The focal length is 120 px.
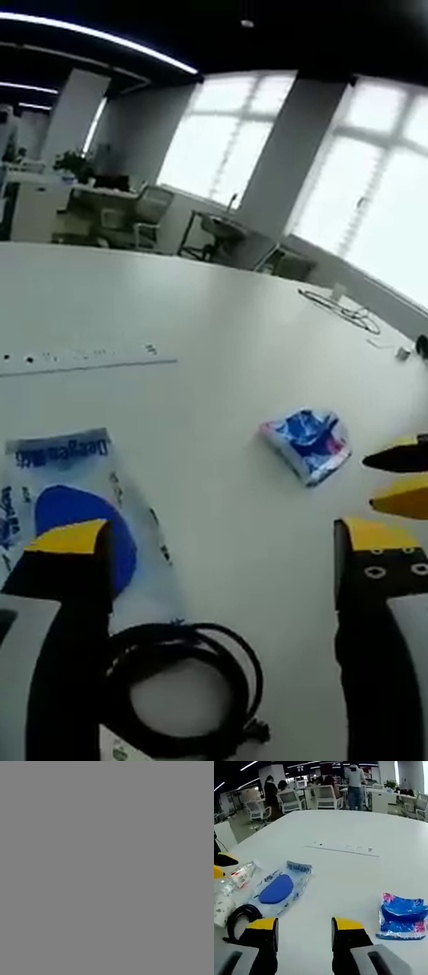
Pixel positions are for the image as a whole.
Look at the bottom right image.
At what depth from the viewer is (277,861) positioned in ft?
1.429

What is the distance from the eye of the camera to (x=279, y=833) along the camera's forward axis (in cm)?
65.6

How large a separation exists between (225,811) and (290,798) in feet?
12.802

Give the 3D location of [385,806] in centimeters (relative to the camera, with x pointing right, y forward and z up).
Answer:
(162.7, 243.4, 142.5)

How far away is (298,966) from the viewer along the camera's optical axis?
172mm

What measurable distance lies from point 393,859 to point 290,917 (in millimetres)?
379

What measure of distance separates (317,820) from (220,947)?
2.634 ft

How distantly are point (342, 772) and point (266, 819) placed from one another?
240.9 cm

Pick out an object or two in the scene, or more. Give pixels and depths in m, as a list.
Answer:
- white bench (355, 873): 0.356 m

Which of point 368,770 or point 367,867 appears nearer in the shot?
point 367,867

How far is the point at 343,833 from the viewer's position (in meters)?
0.565

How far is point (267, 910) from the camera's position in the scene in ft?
0.871

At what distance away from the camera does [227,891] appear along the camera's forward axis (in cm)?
30.3

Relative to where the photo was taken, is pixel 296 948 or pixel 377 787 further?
pixel 377 787

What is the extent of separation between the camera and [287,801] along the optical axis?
2.581 m

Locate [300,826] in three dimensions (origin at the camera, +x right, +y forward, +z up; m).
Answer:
(-0.118, 0.711, 0.253)

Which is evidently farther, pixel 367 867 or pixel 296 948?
pixel 367 867

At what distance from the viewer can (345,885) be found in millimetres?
324
